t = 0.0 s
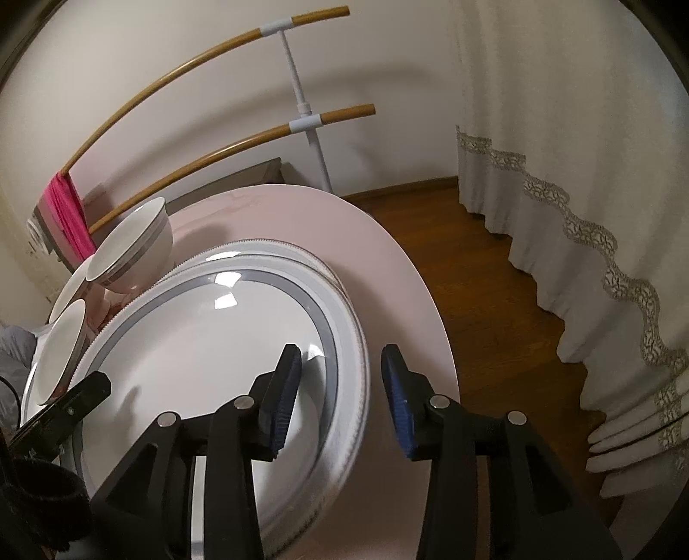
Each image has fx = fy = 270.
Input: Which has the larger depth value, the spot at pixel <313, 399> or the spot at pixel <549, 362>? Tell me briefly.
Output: The spot at pixel <549, 362>, I'd say.
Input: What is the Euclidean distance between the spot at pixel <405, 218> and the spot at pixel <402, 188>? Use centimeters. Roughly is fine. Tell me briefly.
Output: Straight line: 30 cm.
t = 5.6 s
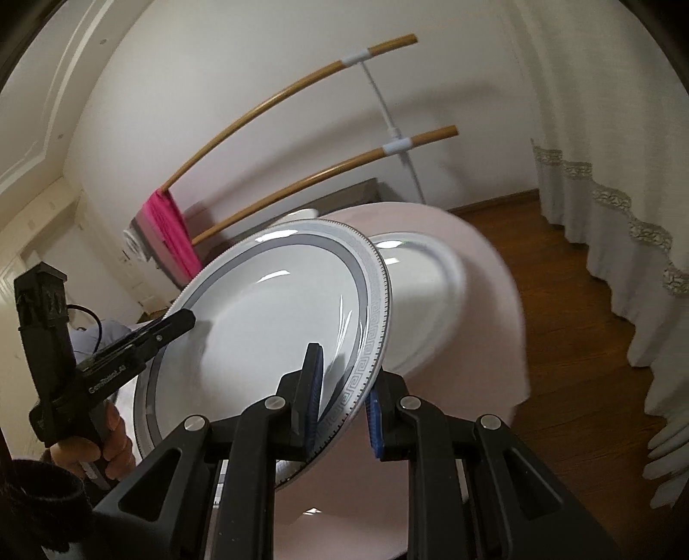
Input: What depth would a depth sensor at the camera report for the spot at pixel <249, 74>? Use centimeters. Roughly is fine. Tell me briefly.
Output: Around 115 cm.
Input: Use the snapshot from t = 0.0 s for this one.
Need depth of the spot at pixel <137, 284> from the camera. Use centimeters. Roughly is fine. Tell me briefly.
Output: Approximately 22 cm.
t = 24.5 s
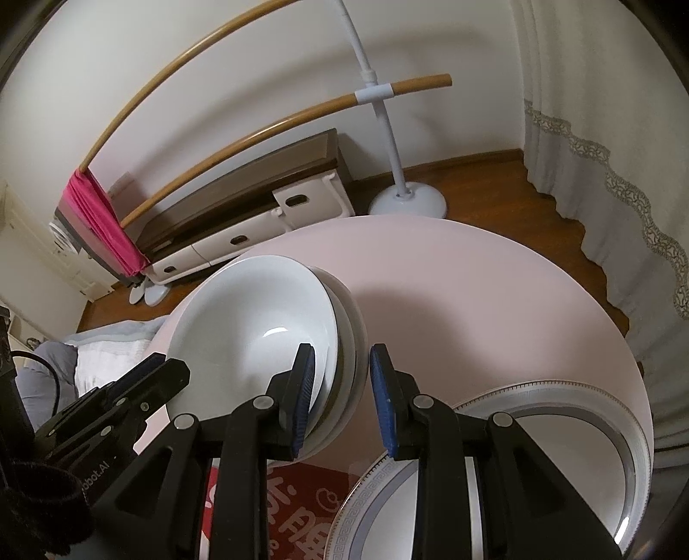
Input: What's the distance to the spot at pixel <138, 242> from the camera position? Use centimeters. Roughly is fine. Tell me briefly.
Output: Somewhere near 137 cm.
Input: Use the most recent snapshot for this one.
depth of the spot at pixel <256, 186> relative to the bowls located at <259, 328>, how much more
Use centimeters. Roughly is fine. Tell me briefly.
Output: It's 88 cm farther away.
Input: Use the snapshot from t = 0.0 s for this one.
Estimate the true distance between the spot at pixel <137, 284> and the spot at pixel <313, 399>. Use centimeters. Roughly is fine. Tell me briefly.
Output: My estimate is 23 cm.
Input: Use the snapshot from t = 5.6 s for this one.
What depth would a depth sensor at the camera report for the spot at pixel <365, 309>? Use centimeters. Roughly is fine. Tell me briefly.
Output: Close to 12 cm.
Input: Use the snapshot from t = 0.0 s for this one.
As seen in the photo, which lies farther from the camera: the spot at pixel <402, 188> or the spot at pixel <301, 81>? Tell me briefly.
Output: The more distant is the spot at pixel <402, 188>.
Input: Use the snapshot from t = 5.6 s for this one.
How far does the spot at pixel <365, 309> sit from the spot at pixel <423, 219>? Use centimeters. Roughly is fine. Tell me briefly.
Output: 25 cm or so.
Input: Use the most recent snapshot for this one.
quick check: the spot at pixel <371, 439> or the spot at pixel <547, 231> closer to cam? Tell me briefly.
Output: I'd say the spot at pixel <371, 439>.
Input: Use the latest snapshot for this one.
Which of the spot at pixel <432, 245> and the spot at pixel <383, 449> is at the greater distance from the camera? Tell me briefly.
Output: Looks like the spot at pixel <432, 245>.
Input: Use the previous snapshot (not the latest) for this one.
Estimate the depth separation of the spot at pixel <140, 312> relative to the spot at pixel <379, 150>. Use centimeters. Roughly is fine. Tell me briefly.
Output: Estimated 227 cm.
